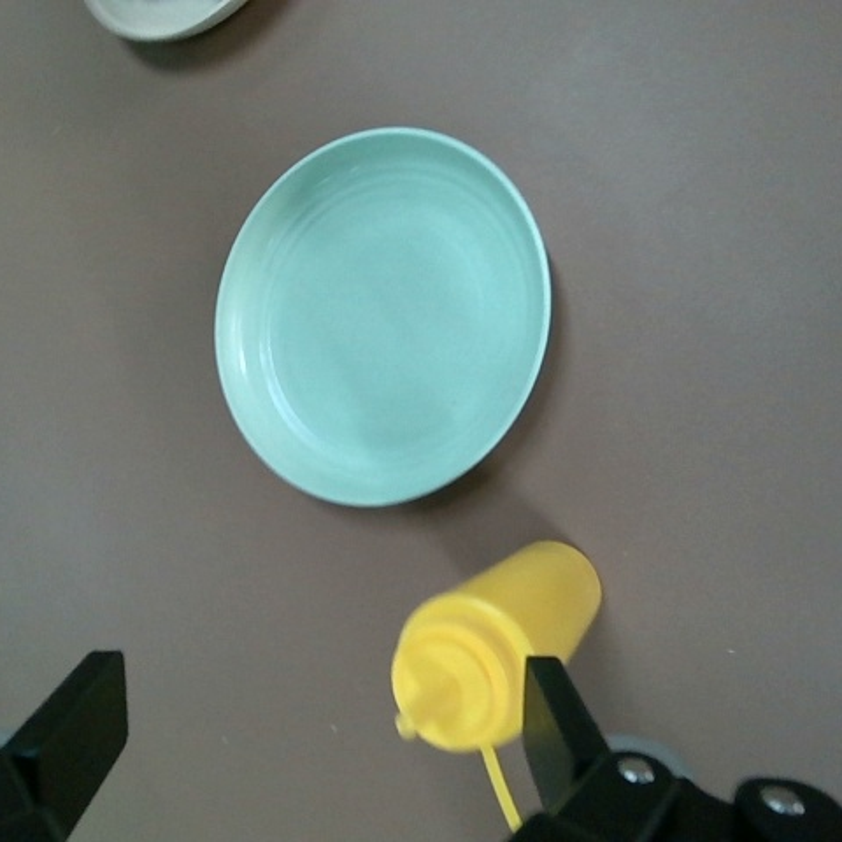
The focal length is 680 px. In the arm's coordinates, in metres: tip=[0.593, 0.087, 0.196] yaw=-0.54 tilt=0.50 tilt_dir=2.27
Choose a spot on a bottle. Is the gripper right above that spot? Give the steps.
Bottle: pixel (499, 658)
Spot straight below the gripper: (421, 618)
Gap right in the image ≈ 0.025 m
Gap up in the image ≈ -0.009 m
Image right, in the arm's axes = (cos(yaw), sin(yaw)) = (cos(-0.54), sin(-0.54)) = (0.858, -0.514)
Image up, in the arm's axes = (-sin(yaw), cos(yaw)) = (0.514, 0.858)
Move = gap right * image right + gap up * image up = 0.025 * (0.858, -0.514) + (-0.009) * (0.514, 0.858) = (0.017, -0.021) m
New position = tip + move = (0.593, 0.087) + (0.017, -0.021) = (0.610, 0.066) m
Length of the move = sqrt(0.017^2 + (-0.021)^2) = 0.027 m
Lined up (within 0.02 m)? 0.027 >= 0.02, so no
